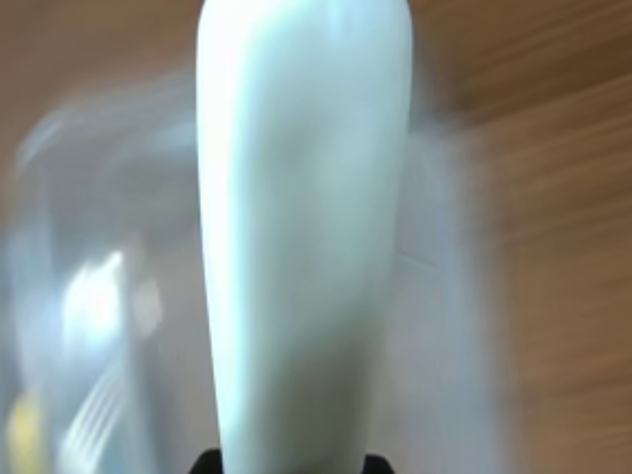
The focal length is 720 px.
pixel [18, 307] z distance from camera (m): 0.359
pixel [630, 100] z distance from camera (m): 0.246
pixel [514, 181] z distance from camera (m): 0.262
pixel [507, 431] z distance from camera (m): 0.262
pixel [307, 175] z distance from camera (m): 0.068
